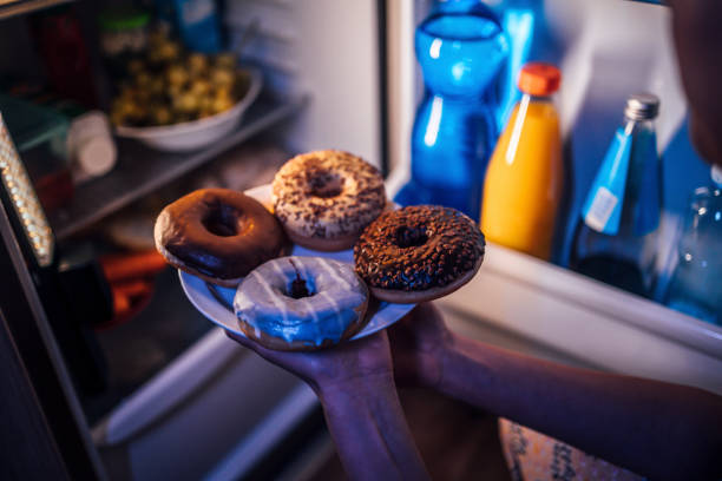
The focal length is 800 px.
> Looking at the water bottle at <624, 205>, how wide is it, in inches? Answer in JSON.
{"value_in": 3.0}
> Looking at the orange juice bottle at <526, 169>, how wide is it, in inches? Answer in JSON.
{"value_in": 3.1}
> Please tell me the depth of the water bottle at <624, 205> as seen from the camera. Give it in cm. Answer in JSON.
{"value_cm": 82.1}
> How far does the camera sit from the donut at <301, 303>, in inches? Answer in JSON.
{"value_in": 25.4}
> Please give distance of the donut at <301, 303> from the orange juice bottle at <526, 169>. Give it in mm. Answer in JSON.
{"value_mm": 317}
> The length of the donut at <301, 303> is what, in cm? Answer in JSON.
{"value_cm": 10.7}
